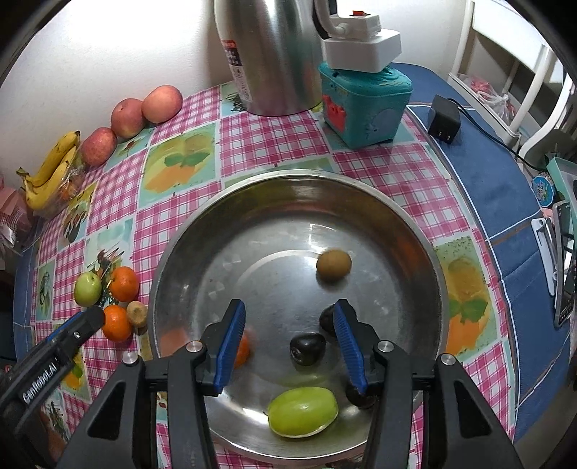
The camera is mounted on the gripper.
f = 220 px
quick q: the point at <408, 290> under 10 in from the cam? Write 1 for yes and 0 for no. 1
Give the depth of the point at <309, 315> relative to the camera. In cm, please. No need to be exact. 17 cm
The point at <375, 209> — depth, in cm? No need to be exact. 17 cm
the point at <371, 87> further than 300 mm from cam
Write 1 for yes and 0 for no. 0
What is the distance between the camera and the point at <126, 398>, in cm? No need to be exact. 4 cm
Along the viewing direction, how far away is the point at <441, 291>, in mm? 132 mm
